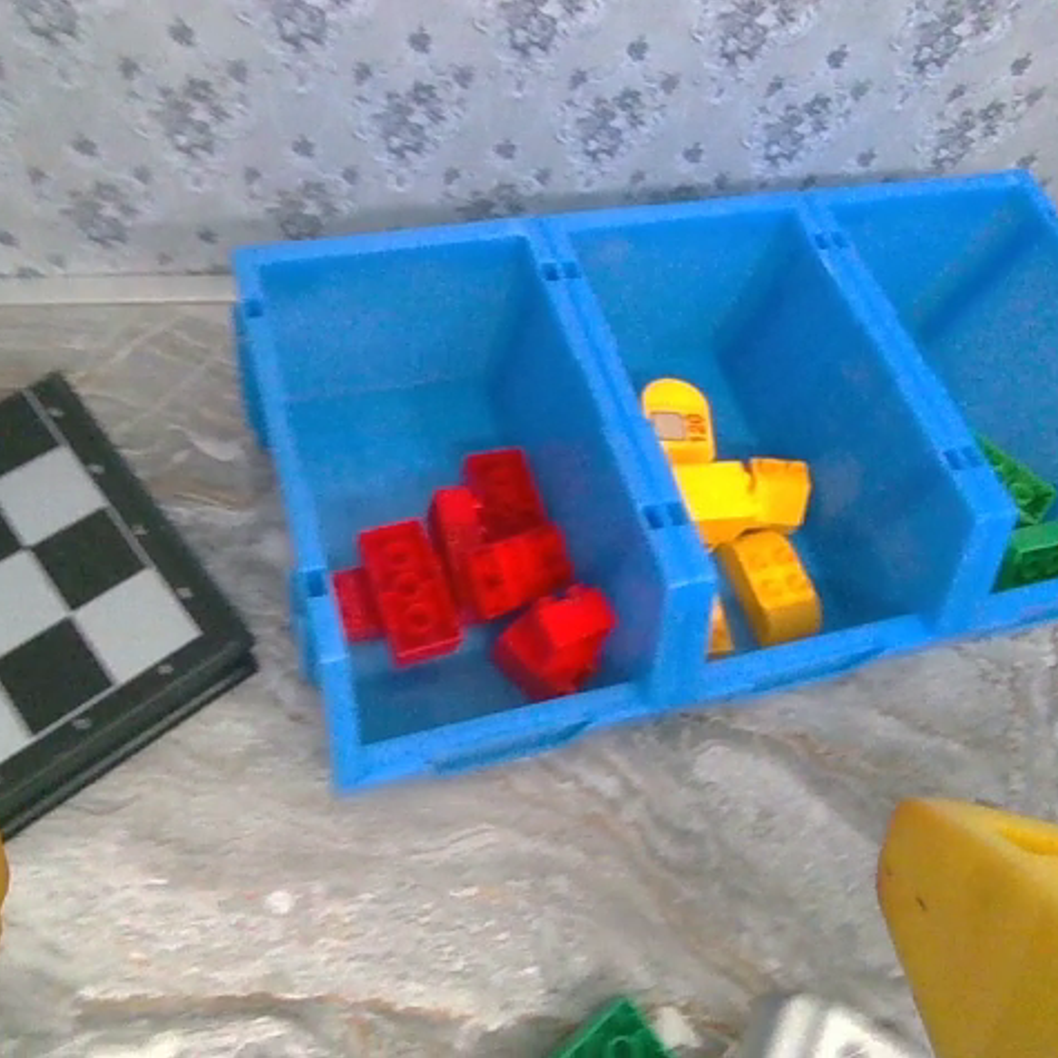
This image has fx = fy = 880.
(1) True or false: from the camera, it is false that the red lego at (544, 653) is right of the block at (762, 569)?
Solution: True.
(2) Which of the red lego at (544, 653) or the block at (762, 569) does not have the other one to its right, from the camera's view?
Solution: The block.
